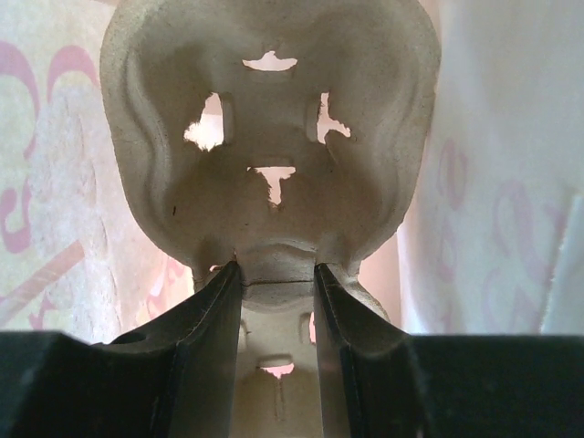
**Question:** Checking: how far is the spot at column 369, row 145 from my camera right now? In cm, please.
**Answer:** 12.5 centimetres

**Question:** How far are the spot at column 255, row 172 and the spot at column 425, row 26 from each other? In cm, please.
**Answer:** 7.9 centimetres

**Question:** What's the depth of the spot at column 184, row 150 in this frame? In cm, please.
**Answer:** 12.3 centimetres

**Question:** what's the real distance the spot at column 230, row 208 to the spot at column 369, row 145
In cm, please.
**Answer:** 5.8 centimetres

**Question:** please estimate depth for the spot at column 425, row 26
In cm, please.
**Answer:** 10.1 centimetres

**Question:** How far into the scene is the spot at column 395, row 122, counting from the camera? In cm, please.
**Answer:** 11.6 centimetres

